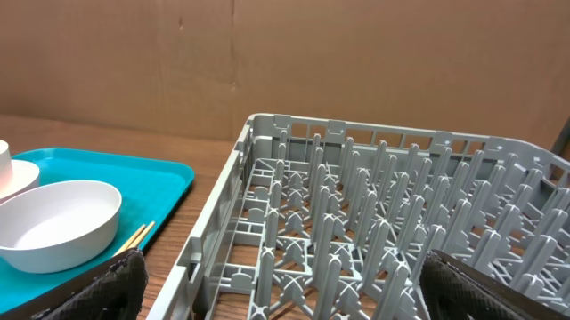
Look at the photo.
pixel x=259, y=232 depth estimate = 37cm
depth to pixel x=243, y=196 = 42cm
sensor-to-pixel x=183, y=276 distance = 19cm
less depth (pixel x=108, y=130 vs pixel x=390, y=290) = Pixel x=390, y=290
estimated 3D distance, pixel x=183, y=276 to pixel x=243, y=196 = 23cm
